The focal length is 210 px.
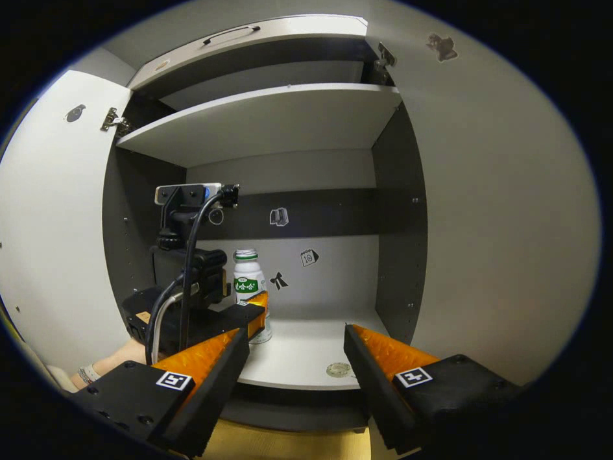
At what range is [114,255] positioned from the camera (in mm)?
248

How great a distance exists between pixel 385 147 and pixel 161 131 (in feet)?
1.324

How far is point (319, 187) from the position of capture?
1.473 feet

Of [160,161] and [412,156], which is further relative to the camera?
[160,161]

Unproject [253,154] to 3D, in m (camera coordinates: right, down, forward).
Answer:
(-0.123, -0.206, 0.454)

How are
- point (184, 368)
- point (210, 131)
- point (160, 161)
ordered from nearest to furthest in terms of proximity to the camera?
point (184, 368) → point (210, 131) → point (160, 161)

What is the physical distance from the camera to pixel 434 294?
171 mm

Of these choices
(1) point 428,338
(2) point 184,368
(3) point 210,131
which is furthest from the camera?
(3) point 210,131

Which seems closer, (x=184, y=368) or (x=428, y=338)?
(x=184, y=368)

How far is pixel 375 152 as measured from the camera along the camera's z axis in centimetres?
40.2

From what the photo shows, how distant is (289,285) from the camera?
46.4 centimetres

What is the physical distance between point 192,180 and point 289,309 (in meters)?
0.455

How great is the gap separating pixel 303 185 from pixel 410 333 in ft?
1.261

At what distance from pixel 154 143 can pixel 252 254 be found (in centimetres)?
32.1

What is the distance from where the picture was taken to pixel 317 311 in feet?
1.521

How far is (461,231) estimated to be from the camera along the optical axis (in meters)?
0.134

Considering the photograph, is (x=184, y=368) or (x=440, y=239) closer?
(x=184, y=368)

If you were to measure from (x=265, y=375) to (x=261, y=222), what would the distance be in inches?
13.99

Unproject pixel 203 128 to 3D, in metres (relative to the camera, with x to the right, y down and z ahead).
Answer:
(-0.176, -0.204, 0.289)

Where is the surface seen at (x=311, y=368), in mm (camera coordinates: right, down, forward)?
(12, 242, 252)

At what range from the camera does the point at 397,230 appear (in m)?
0.321

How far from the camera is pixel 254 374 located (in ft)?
0.752

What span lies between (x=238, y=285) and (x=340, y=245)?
0.240 m
